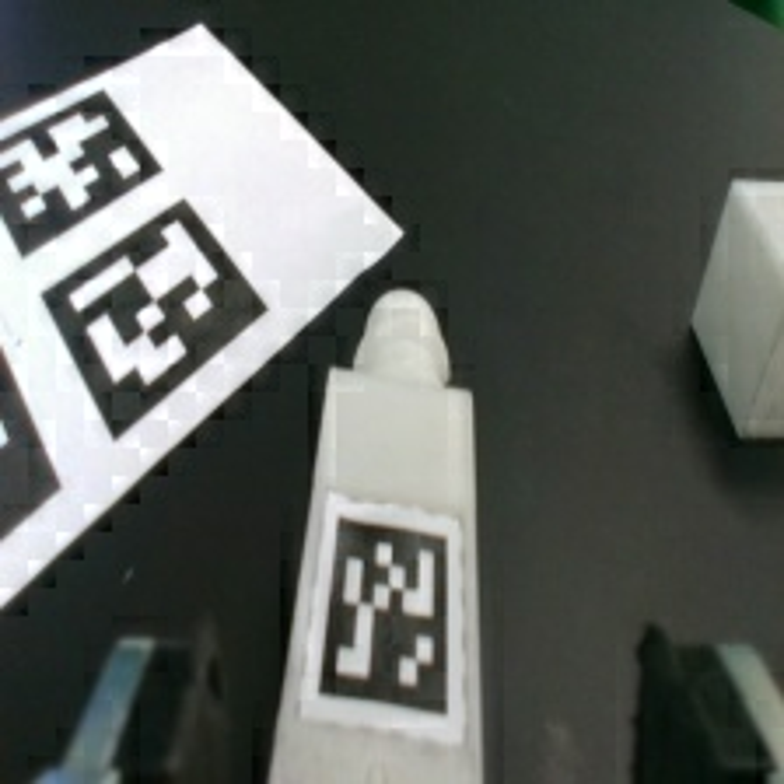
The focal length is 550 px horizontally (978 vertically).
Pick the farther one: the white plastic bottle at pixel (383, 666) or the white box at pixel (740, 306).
the white box

